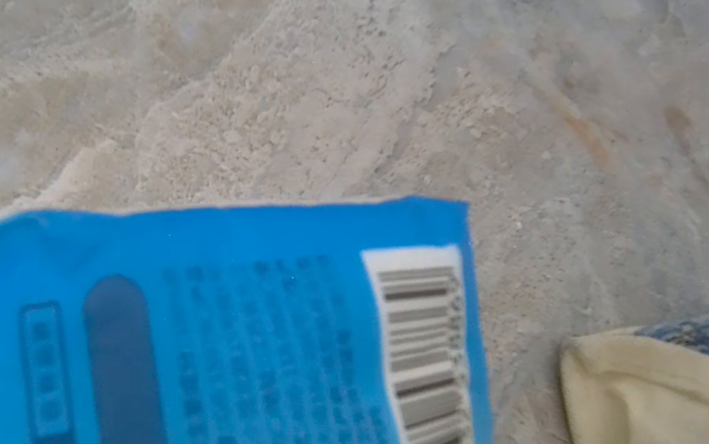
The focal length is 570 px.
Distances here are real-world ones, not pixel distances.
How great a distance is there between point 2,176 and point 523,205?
0.147 metres

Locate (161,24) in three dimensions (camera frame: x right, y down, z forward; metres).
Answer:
(-0.051, -0.049, 0.147)

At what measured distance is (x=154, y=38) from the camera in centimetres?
14.5

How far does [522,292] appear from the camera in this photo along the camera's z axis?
7.16 inches

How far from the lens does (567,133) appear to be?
0.671ft

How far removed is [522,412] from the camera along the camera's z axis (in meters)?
0.172

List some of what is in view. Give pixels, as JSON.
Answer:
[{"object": "blue tissue pack", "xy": [175, 403]}]

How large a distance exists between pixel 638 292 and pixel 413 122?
3.43 inches

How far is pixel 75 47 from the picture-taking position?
0.439 feet

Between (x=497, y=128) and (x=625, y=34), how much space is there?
0.067 m

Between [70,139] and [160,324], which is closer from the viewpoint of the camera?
[160,324]

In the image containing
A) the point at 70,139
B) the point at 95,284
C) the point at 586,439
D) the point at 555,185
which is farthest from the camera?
the point at 555,185

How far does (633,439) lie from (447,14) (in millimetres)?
125

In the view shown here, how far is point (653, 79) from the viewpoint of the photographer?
8.99 inches

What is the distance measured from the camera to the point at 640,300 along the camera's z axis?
20.2 cm

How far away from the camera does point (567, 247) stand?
193mm

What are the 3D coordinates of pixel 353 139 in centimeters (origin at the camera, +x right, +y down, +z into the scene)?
(-0.2, -2.1, 16.7)

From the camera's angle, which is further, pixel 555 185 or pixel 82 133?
pixel 555 185
